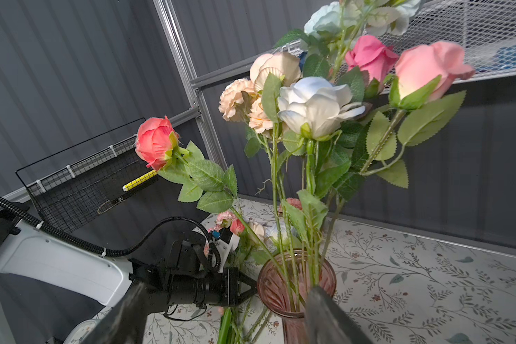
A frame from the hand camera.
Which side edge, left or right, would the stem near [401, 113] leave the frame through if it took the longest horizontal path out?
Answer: left
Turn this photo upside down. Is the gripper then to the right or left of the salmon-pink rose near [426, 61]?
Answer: right
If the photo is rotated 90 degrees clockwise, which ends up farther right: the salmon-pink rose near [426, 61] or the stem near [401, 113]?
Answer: the salmon-pink rose
